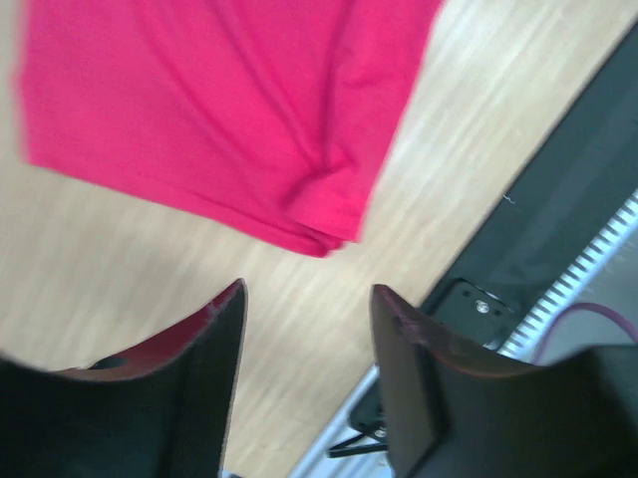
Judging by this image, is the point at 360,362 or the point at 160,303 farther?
the point at 360,362

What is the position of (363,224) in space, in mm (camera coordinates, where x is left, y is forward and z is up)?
(-40, 362, 15)

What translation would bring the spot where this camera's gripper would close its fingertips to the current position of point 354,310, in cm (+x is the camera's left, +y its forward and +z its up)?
(-3.7, 23.8, -5.0)

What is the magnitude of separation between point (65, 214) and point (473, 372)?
15.11 inches

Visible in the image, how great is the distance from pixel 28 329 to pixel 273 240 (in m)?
0.259

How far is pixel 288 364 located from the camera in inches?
15.86

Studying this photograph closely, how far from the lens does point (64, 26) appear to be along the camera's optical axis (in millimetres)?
305

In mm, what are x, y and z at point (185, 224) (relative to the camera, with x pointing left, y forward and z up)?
(122, 355, 15)

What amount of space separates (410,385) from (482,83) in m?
0.314

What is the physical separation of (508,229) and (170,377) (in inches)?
14.25

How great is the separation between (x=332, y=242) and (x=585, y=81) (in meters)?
0.260

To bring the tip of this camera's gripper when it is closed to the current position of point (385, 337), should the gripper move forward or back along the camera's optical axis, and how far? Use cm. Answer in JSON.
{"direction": "back", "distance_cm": 2.4}

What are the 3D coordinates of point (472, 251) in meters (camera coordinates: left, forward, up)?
(-0.145, 0.373, -0.010)

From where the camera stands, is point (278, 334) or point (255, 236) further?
point (278, 334)

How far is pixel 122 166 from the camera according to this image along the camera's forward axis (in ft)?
1.103

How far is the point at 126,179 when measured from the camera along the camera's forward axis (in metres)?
0.339

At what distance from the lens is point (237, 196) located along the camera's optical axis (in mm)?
347

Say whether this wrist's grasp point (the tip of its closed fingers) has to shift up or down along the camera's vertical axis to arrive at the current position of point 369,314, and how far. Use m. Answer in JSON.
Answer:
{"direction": "down", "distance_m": 0.054}

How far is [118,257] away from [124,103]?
5.43 inches

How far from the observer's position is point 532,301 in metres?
0.390

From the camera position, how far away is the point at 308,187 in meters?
0.333

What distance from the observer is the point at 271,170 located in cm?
34.1

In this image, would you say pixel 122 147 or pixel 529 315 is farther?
pixel 529 315

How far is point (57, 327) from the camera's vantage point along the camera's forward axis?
379 millimetres

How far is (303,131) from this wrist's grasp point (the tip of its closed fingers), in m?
0.214
